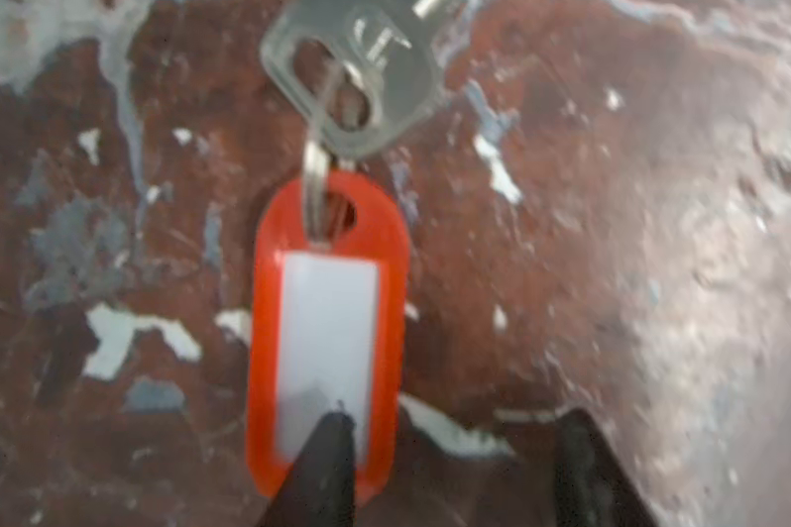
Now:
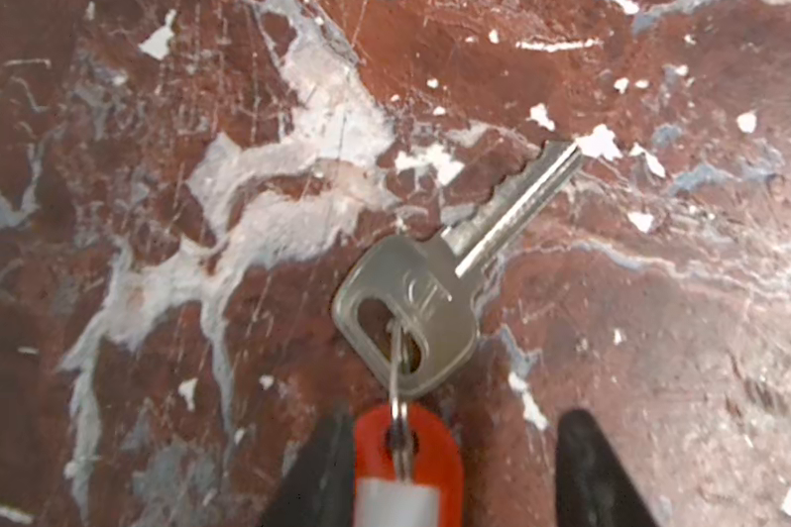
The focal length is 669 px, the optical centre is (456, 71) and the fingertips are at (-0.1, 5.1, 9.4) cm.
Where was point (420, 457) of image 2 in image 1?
[357, 230]
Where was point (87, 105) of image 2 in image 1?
out of view
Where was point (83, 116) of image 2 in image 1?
out of view
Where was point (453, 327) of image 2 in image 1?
[410, 79]
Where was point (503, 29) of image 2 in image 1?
out of view
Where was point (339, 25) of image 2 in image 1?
out of view
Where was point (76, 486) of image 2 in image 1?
out of view
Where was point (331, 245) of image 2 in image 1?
out of view
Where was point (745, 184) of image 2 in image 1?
out of view
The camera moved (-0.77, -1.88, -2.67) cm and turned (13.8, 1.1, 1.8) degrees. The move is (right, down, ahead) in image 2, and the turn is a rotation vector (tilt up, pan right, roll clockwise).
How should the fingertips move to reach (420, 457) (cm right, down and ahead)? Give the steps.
In image 1: (357, 230)
Lens distortion: small
With the camera's turn undone = (357, 230) rotated by (-13.8, -1.1, -1.8) degrees = (342, 419)
Disparity in x = 342 - 420 = -78 px
Pixels from centre = 342 - 456 = -114 px
Depth = (focal length * move right - pixels from centre * move ahead) / disparity = (669 * (-0.77) - (-114) * (-2.67)) / (-78) = (-515.13 - 304.38) / (-78) = -819.51 / (-78) = 10.5 cm
Right of the camera ~ -0.6 cm
Down from the camera ~ 5.7 cm
From the fingertips = (right, down, depth) - fingertips = (-0.6, 5.7, 10.5) - (-0.1, 5.1, 9.4) = (-0.5, 0.6, 1.1) cm
Between the fingers? maybe
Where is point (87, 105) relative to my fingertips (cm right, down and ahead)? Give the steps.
In image 1: out of view, so can't triangulate
Estimated depth ~ 12.9 cm
Right of the camera = (x - centre x) * depth / focal length = (87 - 456) * 12.9 / 669 = -7.1 cm
Down from the camera = (y - centre y) * depth / focal length = (105 - 71) * 12.9 / 669 = 0.7 cm
From the fingertips = (right, down, depth) - fingertips = (-7.1, 0.7, 12.9) - (-0.1, 5.1, 9.4) = (-7.0, -4.4, 3.5) cm
Between the fingers? no
